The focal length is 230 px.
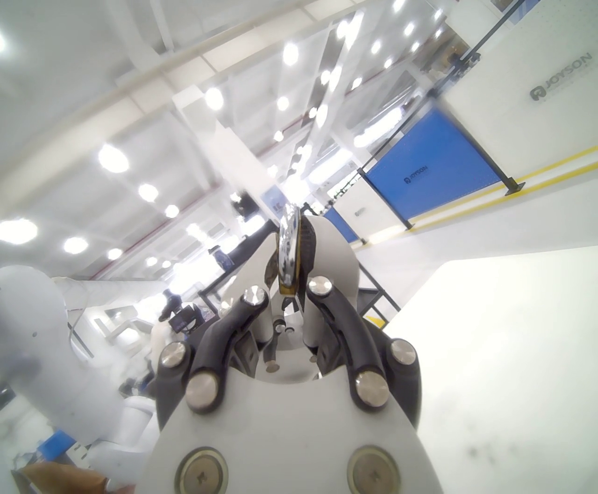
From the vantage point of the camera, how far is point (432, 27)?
5043 mm

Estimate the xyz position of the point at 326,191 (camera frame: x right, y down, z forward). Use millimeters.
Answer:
(858, -1270, 6000)

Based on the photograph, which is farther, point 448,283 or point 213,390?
point 448,283

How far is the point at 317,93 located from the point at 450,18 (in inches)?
121.18

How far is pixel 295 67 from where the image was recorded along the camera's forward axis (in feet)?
13.41

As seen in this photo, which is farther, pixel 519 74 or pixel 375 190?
pixel 375 190

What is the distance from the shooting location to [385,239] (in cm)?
386.7

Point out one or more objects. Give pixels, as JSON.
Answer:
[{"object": "lock", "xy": [287, 261]}]

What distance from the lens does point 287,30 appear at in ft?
10.88

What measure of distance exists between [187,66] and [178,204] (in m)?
2.97

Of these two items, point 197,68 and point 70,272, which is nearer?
point 197,68

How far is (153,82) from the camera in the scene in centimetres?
293.0

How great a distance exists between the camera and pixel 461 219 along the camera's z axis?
2.27m

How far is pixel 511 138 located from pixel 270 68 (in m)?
3.66

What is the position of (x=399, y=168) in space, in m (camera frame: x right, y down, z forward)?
(1.325, -0.883, 2.789)

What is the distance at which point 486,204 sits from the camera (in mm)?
2079

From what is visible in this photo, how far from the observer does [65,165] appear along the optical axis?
262.4cm

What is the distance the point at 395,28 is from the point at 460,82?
4481 millimetres
